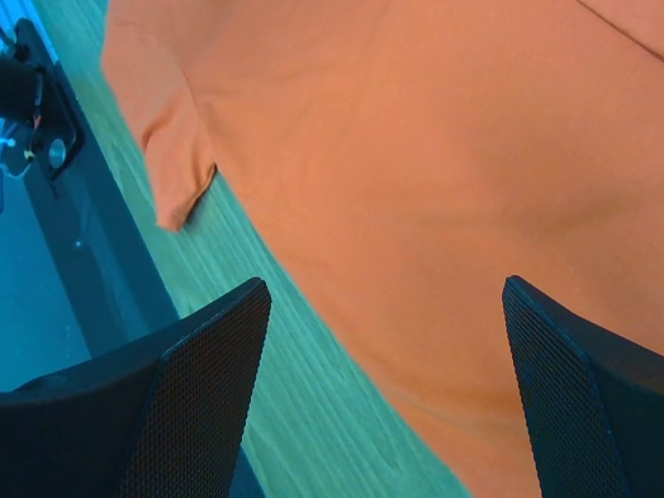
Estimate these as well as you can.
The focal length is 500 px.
If the image is split into two equal columns numbered 0 and 1 from the right, which holds the sleeve at pixel (152, 94), column 1 or column 0?
Answer: column 1
Which way, left or right, should the fabric at pixel (440, 107) be pushed, as seen from the camera, to bring it to the middle of the picture?
Answer: left
